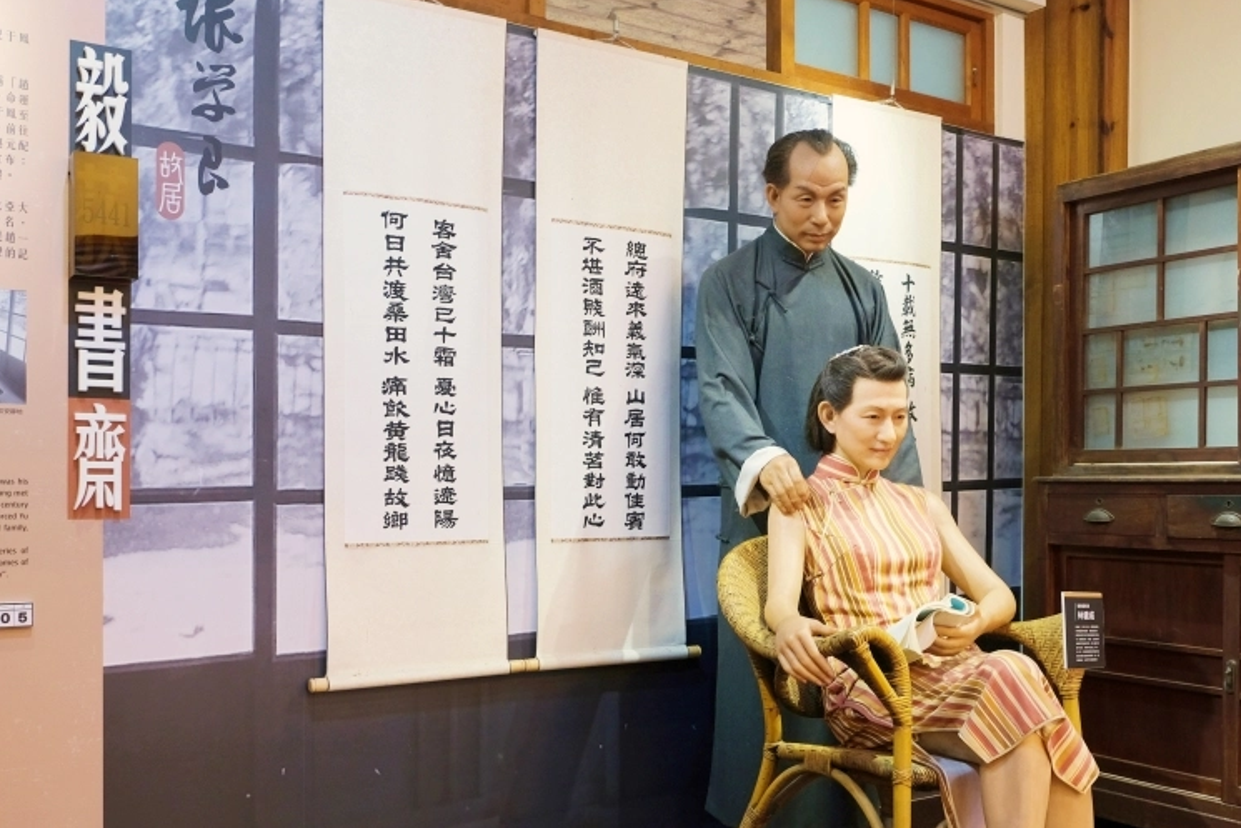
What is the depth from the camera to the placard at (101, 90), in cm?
206.5
